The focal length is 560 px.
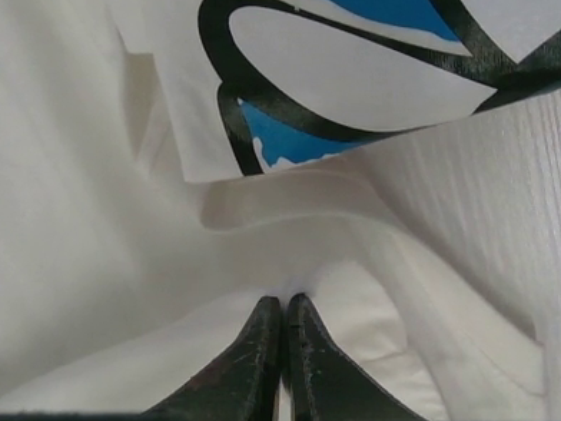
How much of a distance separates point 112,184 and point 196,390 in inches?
6.98

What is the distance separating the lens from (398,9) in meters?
0.142

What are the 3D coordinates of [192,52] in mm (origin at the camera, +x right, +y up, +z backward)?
(-25, 45, -162)

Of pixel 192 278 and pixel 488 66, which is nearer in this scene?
pixel 488 66

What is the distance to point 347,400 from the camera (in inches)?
3.17

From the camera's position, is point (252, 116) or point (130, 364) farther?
point (130, 364)

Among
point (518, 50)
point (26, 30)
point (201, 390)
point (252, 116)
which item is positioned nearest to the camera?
point (201, 390)

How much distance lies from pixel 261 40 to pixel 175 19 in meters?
0.027

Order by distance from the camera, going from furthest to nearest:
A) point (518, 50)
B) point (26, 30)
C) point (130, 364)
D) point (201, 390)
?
point (130, 364)
point (26, 30)
point (518, 50)
point (201, 390)

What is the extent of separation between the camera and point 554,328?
212 millimetres

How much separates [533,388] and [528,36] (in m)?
0.150

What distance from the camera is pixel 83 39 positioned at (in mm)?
231

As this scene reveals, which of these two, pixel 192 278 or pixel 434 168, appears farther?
pixel 192 278

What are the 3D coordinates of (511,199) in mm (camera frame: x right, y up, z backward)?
(85, 4, -203)

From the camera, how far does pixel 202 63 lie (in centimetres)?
16.2

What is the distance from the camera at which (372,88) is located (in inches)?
5.92

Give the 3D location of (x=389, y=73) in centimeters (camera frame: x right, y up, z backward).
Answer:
(2.9, 3.6, -14.7)

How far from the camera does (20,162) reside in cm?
25.7

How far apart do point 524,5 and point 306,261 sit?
13.0cm

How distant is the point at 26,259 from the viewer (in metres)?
0.273

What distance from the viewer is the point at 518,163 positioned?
0.652 feet

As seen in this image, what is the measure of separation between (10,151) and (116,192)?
2.13 inches
